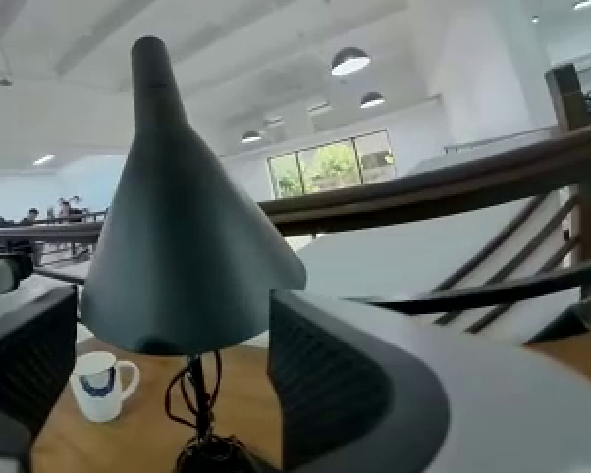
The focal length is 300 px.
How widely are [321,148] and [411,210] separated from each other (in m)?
6.727

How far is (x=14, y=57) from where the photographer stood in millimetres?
2470

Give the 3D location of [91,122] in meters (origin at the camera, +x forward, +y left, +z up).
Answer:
(4.326, 3.704, 2.010)

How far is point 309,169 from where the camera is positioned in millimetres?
7028

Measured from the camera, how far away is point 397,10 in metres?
4.369

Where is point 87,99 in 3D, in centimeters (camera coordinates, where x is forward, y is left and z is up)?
(411.3, 371.6, 243.5)

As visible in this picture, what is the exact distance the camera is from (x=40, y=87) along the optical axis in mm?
3256

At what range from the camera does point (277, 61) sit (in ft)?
16.250

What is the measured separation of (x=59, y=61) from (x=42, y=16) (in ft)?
4.186

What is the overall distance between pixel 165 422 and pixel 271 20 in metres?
4.969

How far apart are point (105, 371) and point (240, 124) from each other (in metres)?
6.668

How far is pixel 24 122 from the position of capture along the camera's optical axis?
3.345 m

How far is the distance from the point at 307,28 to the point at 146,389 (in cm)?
538.4

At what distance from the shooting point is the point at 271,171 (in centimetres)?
689.8

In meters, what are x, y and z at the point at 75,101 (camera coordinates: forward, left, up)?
(3.935, 3.852, 2.334)

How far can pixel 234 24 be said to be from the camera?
3.756 m

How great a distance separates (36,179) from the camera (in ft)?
13.685
